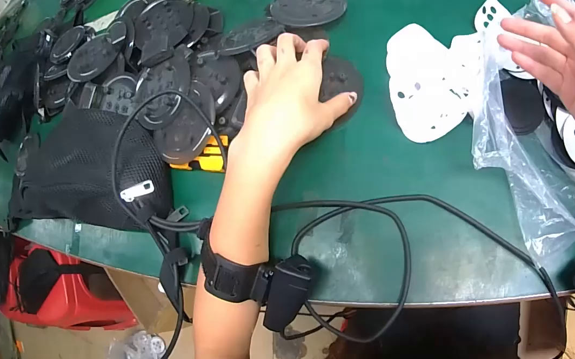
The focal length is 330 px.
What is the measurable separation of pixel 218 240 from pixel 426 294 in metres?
0.18

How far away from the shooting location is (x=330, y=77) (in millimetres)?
332

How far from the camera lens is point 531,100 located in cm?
26.4

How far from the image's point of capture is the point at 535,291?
231 mm

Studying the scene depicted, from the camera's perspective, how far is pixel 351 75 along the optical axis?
1.082 feet

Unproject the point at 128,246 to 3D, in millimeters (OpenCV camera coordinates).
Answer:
(-200, 83, 372)

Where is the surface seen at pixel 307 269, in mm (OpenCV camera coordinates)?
(14, 72, 262)

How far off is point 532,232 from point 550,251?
0.099 feet

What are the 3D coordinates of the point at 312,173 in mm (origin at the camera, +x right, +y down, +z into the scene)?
(24, -5, 319)

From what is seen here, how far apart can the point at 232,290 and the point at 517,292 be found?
251mm

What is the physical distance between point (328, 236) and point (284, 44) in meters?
0.18

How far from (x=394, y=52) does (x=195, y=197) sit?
26.3cm

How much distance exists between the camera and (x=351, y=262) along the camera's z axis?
11.46 inches

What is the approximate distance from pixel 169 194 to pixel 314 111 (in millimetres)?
198

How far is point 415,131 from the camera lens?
0.29 m

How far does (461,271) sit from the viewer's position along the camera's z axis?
0.849ft

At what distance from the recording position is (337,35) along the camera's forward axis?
351 mm

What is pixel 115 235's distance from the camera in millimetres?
382
